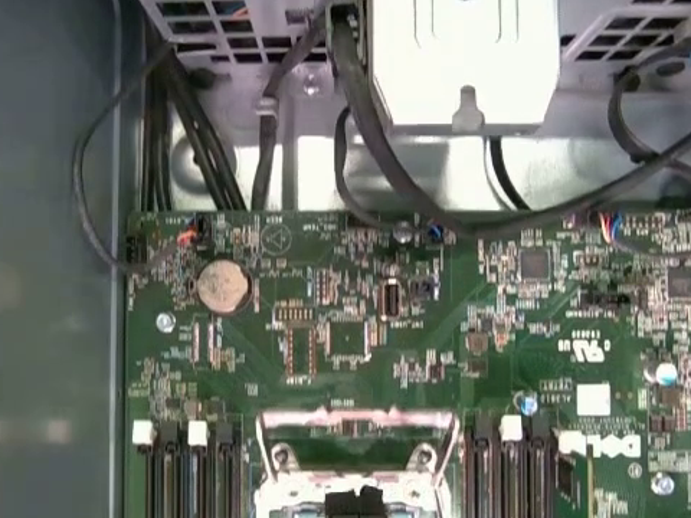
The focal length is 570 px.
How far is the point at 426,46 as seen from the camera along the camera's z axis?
0.15 meters

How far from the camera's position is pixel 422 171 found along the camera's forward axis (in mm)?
244

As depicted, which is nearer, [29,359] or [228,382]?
[29,359]

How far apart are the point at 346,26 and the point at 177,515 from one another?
187 mm

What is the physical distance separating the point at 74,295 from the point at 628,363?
208mm

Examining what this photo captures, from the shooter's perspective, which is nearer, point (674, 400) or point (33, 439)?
point (33, 439)

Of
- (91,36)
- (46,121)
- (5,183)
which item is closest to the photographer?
(5,183)

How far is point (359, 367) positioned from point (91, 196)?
0.388 ft

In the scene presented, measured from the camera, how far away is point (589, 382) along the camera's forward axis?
226mm

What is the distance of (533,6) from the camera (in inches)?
5.98

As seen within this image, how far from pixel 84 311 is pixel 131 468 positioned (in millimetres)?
69

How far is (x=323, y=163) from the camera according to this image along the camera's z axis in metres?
0.24

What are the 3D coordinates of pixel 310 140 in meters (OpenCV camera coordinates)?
(-0.015, -0.050, 0.245)

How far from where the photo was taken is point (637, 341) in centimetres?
22.7

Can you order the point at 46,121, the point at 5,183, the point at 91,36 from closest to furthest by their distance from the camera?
the point at 5,183, the point at 46,121, the point at 91,36

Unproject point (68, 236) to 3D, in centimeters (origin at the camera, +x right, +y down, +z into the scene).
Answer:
(-9.1, -0.7, 18.4)

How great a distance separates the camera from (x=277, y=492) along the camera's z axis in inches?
8.47

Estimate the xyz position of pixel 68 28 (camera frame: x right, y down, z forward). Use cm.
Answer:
(-9.1, -7.6, 18.5)

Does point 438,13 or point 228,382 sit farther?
point 228,382

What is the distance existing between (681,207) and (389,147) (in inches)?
5.89

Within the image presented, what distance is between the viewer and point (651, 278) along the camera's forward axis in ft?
0.75

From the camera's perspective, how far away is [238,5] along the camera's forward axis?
0.632 feet

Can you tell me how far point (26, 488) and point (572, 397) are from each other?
193 millimetres
